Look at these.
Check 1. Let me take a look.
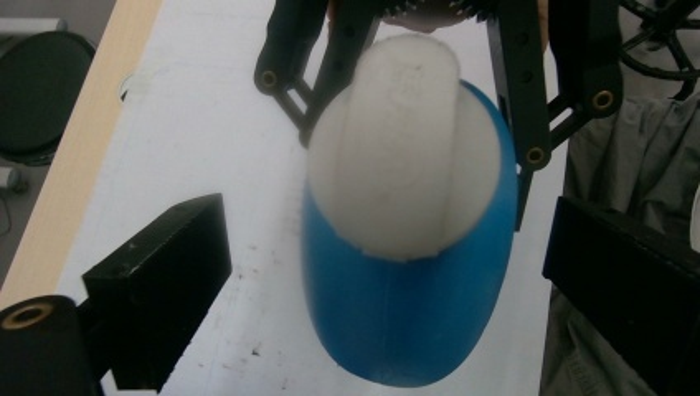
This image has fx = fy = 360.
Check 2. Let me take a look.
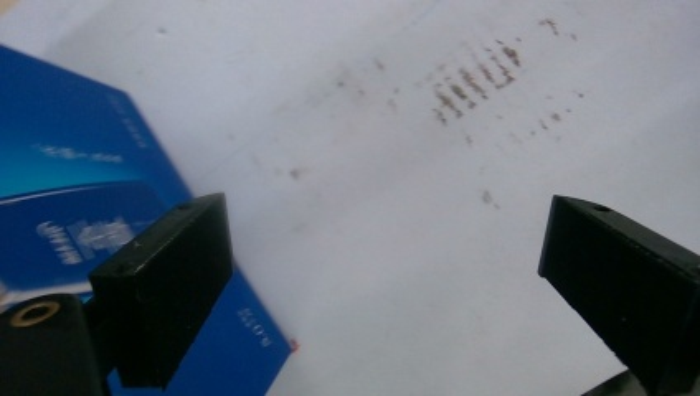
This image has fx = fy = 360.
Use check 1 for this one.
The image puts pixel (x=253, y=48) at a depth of 43cm.
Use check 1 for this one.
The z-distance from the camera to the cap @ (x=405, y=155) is 5cm.
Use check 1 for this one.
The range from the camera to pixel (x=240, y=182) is 39cm.
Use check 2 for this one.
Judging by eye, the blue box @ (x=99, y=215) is 19cm from the camera.
